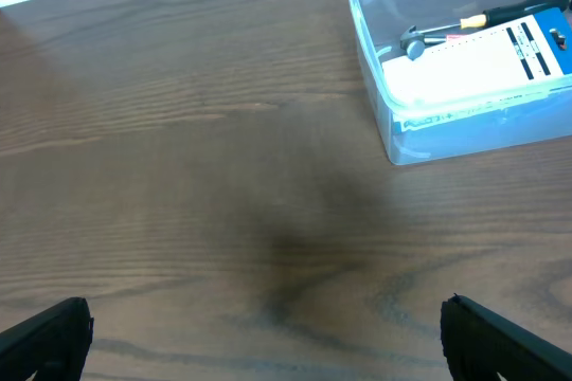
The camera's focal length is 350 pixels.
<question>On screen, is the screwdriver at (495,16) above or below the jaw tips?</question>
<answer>Above</answer>
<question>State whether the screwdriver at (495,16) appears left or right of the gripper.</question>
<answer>Right</answer>
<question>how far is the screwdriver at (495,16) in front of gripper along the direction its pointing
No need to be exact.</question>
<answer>Roughly 13 inches</answer>
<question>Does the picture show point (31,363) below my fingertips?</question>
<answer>Yes</answer>
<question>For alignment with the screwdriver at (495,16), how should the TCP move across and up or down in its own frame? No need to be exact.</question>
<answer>9 inches to the right, then 3 inches up</answer>
